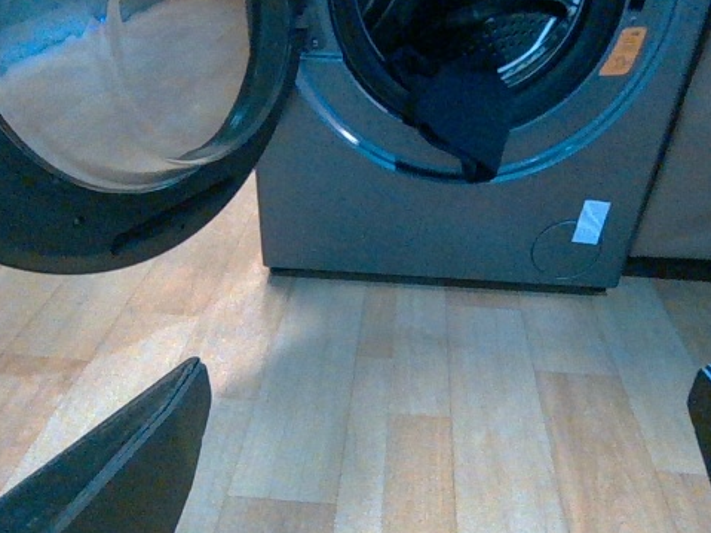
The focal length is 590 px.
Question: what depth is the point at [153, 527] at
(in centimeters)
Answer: 8.5

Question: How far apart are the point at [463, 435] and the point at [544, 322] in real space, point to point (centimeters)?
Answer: 29.6

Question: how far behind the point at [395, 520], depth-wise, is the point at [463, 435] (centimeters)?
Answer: 11.0

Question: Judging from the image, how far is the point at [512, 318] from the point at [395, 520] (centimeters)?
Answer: 44.1

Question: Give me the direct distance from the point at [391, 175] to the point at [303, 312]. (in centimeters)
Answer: 27.2

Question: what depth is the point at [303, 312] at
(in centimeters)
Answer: 100.9

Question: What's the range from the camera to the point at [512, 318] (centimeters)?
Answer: 101.0

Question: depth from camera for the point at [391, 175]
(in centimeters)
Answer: 97.4

